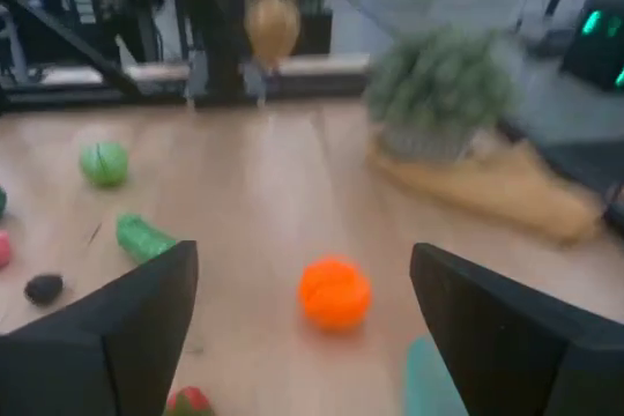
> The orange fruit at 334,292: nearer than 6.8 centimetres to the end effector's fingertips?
No
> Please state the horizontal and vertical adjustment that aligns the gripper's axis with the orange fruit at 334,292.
3.6 centimetres right / 9.2 centimetres down
